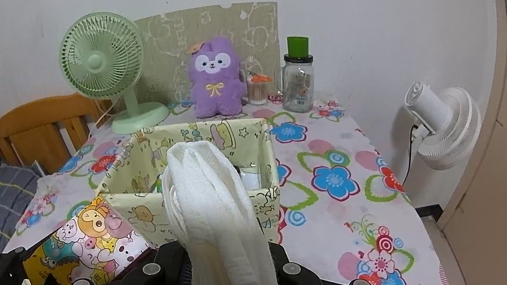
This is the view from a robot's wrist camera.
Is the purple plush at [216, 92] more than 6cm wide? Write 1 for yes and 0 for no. 1
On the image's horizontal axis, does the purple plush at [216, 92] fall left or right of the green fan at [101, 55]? Right.
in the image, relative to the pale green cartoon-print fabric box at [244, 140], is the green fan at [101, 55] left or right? Left.
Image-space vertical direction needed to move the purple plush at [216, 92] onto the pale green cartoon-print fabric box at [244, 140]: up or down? Down.
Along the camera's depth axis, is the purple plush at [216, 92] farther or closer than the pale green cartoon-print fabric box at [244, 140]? Farther.
